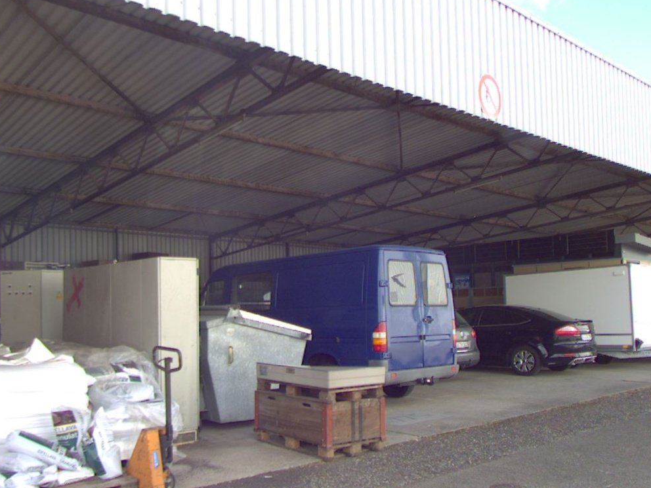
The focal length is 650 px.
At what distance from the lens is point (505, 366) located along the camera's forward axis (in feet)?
52.1

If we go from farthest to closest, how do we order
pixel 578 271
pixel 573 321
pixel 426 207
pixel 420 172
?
1. pixel 426 207
2. pixel 420 172
3. pixel 578 271
4. pixel 573 321

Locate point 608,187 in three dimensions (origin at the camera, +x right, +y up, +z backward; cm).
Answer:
(923, 173, -2309)

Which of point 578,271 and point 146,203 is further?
point 146,203

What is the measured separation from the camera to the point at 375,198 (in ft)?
59.1

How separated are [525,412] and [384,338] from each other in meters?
2.12

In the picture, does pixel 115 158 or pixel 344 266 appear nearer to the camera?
pixel 344 266

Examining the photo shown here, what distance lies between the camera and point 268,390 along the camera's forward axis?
6.96 m

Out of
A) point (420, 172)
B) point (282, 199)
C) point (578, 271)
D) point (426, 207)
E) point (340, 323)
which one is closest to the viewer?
point (340, 323)

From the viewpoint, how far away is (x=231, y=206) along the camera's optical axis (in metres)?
19.9

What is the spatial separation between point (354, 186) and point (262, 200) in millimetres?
2895

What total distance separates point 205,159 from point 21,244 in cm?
708

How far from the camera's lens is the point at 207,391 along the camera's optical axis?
24.9ft

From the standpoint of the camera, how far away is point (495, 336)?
14755 mm

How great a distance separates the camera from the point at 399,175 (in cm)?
1752

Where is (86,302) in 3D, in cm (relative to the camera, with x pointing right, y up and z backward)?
(-308, -71, -809)

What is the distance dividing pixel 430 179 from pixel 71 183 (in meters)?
9.95

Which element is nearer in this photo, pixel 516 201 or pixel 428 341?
pixel 428 341

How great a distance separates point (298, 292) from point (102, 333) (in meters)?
3.34

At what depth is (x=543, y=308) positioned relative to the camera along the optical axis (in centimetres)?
1468

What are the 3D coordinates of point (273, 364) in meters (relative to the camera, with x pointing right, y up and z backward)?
(-0.55, -1.23, -6.82)

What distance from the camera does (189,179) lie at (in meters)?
16.6

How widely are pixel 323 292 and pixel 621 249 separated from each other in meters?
11.1
